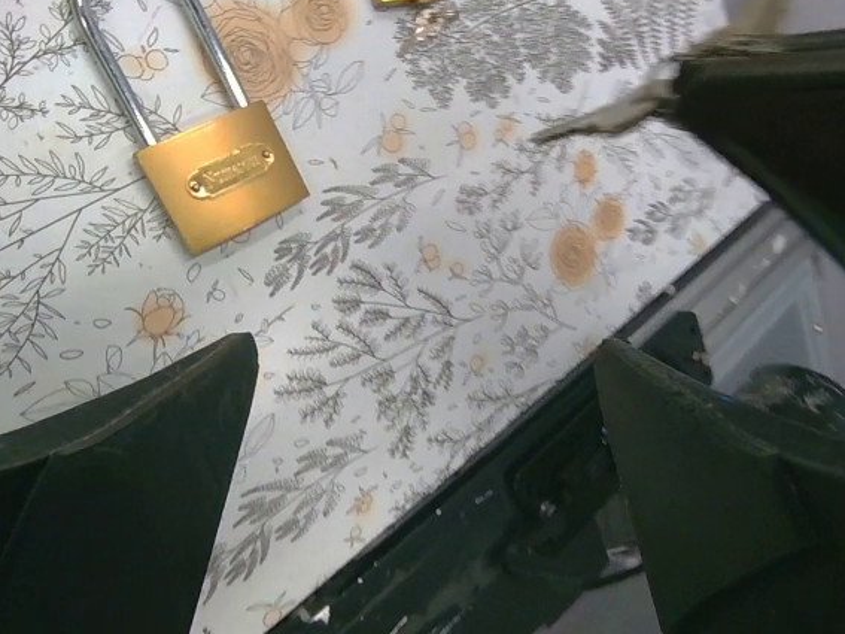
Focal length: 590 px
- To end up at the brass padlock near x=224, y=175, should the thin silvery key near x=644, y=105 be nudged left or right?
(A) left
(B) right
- (A)
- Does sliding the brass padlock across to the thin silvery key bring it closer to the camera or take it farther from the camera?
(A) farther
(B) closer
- (B)
